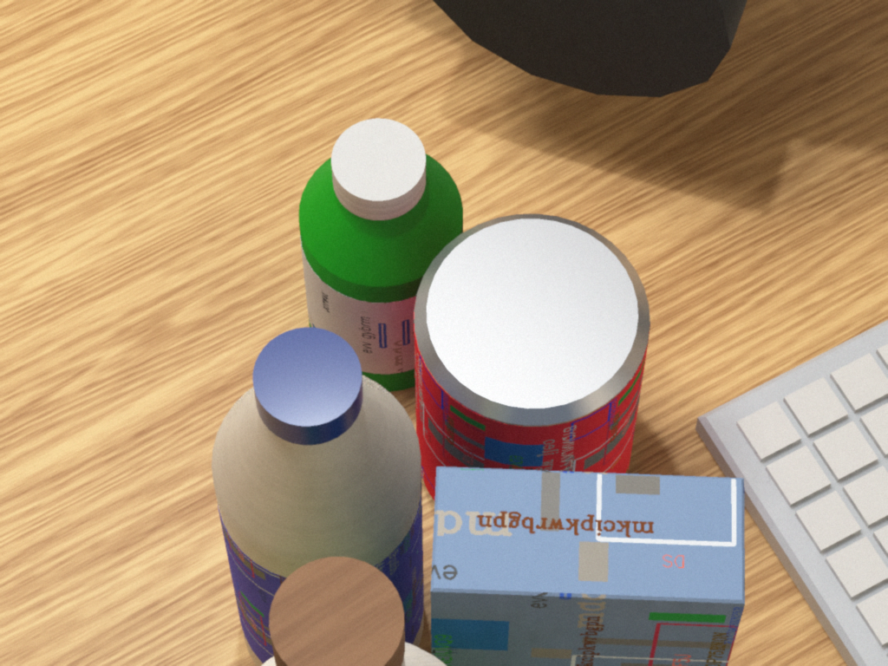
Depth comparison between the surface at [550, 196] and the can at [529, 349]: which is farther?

the surface at [550, 196]

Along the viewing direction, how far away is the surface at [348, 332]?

about 0.923 metres

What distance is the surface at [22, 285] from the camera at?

about 0.978 metres

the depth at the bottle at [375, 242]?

about 0.877 metres

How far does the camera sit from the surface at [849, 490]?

about 0.925 metres

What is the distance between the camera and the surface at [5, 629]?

about 0.921 metres

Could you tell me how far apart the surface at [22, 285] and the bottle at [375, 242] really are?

about 0.164 metres

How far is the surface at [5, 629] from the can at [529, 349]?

about 0.213 metres

